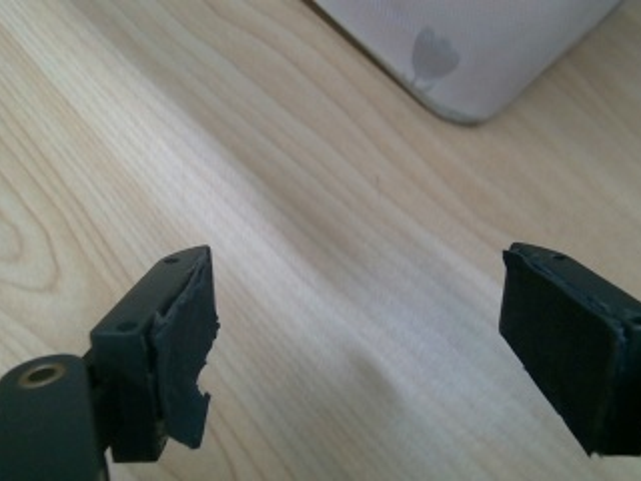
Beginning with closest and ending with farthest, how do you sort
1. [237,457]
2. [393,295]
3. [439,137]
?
[237,457] → [393,295] → [439,137]

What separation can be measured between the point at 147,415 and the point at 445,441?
0.318 feet

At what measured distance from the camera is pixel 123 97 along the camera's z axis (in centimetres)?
15.3

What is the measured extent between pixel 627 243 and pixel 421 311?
0.320ft

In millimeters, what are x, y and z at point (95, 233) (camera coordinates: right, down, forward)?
(-69, -2, 133)

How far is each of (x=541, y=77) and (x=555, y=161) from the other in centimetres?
4.8

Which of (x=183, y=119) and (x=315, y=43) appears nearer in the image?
(x=183, y=119)

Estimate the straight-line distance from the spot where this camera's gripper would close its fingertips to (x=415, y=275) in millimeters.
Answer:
44

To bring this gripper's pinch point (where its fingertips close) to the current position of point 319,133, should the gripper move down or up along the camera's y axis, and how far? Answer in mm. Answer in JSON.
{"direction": "up", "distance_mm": 47}

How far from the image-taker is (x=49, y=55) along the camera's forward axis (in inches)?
6.04

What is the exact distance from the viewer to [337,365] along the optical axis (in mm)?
132

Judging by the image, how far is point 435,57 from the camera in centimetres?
15.9

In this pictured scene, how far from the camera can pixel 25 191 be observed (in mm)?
133

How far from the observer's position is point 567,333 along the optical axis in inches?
2.93

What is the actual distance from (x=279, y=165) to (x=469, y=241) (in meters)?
0.07

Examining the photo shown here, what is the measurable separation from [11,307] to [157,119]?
75mm

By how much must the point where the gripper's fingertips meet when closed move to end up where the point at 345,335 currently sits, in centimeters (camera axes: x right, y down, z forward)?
(-0.2, 2.3, 2.4)

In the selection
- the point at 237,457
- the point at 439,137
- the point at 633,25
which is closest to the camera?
the point at 237,457

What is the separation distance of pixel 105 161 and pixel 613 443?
0.491ft

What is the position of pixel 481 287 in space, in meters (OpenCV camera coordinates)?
(0.057, 0.017, 0.153)

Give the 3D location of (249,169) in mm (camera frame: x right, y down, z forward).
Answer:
(-25, -25, 152)

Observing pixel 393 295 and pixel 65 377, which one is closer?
pixel 65 377

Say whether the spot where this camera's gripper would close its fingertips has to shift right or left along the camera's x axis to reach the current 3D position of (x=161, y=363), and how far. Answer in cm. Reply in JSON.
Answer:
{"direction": "left", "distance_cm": 3.4}

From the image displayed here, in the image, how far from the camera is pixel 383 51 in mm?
172

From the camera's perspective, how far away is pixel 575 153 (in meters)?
0.19

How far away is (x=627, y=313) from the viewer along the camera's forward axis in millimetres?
66
